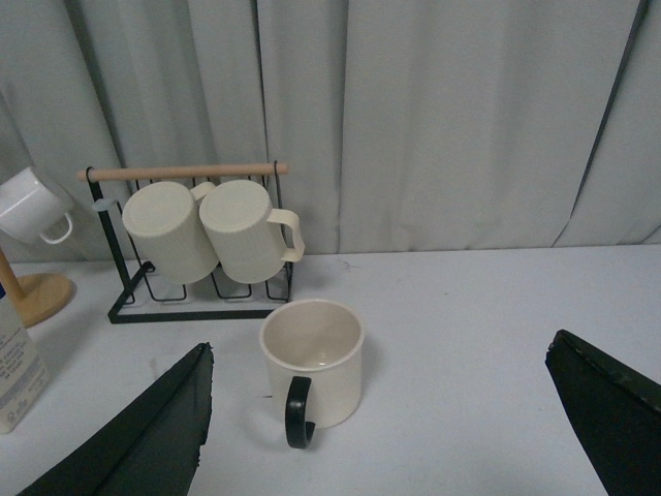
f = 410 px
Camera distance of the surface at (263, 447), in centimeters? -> 36.1 cm
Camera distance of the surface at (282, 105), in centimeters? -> 48.9 cm
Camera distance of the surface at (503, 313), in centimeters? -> 51.2 cm
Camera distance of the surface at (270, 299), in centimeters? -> 53.4 cm
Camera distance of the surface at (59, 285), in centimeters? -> 56.8 cm
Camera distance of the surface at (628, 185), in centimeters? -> 56.0 cm
